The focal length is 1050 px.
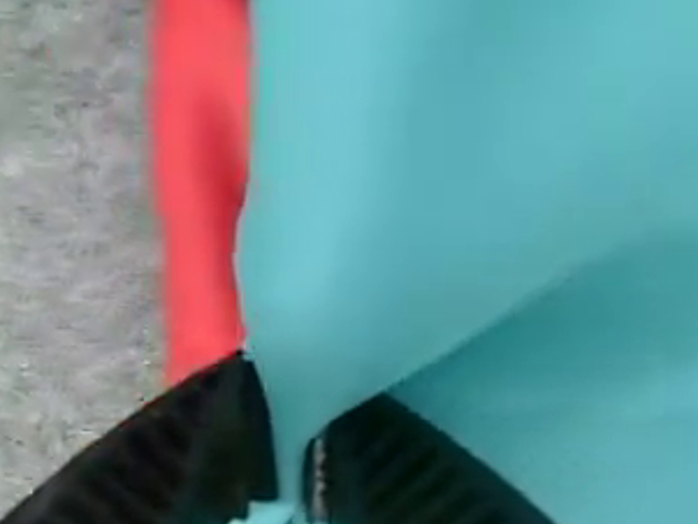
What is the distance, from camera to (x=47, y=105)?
7.55 inches

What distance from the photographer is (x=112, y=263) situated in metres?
0.207

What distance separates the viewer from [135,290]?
20.9 cm

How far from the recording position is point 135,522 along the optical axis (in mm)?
102

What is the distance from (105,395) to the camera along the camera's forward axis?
0.221 metres

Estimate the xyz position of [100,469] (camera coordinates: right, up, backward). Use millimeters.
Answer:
(-25, -21, -108)

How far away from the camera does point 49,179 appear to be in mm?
199

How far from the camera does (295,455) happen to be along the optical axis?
0.135 metres

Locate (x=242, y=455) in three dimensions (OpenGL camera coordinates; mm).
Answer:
(-12, -22, -122)

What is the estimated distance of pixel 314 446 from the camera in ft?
0.439

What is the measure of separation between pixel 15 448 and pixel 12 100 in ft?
0.262

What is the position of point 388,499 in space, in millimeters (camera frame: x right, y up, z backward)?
(4, -25, -110)

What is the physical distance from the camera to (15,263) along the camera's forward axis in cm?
20.7
